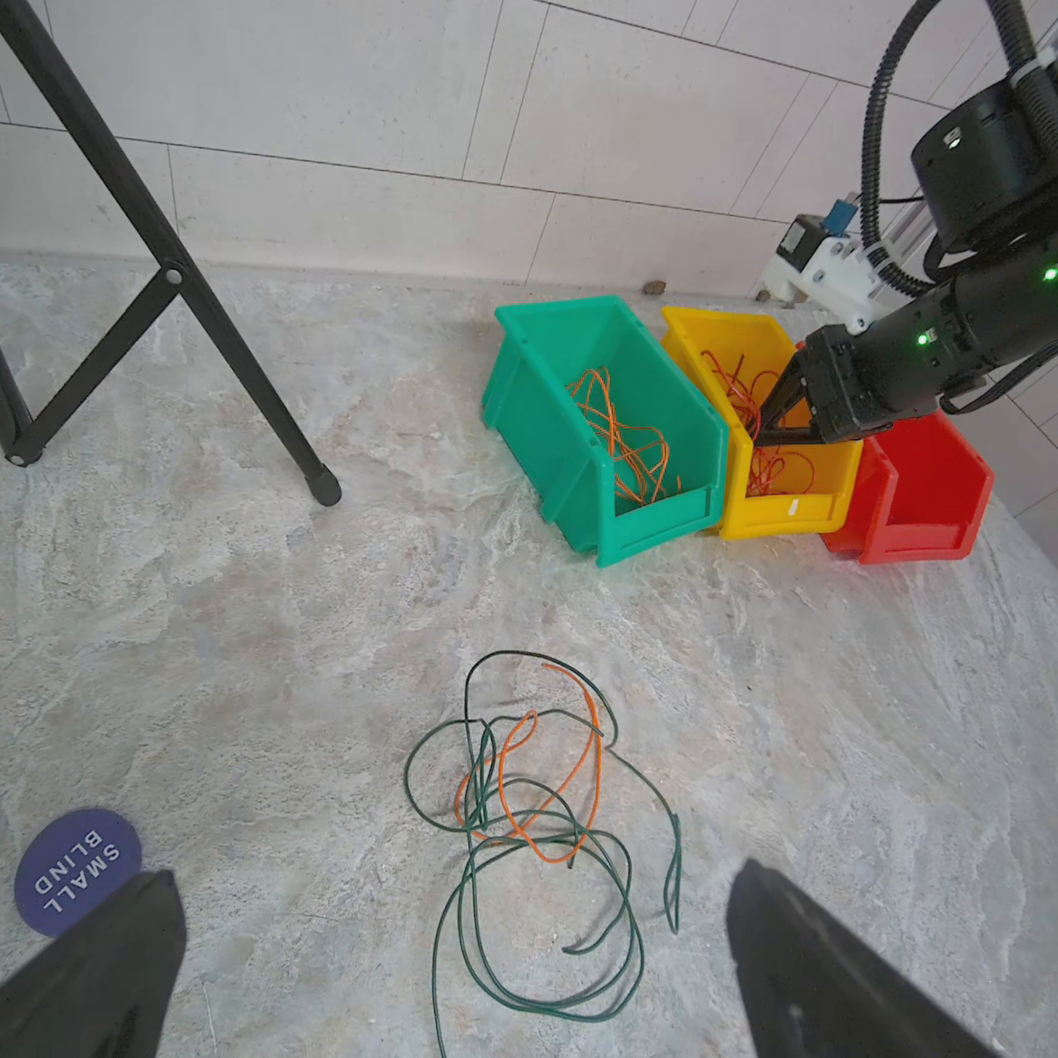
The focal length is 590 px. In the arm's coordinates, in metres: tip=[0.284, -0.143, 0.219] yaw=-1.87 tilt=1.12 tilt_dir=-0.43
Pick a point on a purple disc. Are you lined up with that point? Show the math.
Purple disc: pixel (78, 870)
Going straight down, the gripper lands at: (335, 970)
Error right in the image ≈ -0.114 m
Error up in the image ≈ 0.033 m
Image right, in the arm's axes = (cos(yaw), sin(yaw)) = (cos(-1.87), sin(-1.87)) = (-0.295, -0.956)
Image up, in the arm's axes = (-sin(yaw), cos(yaw)) = (0.956, -0.295)
Move = error right · image right + error up · image up = -0.114 · (-0.295, -0.956) + 0.033 · (0.956, -0.295) = (0.065, 0.099) m
Goal = tip + move = (0.284, -0.143) + (0.065, 0.099) = (0.349, -0.044) m
Length of the move = √(0.065² + 0.099²) = 0.118 m
Lined up (within 0.02 m)? 0.118 ≥ 0.02, so no
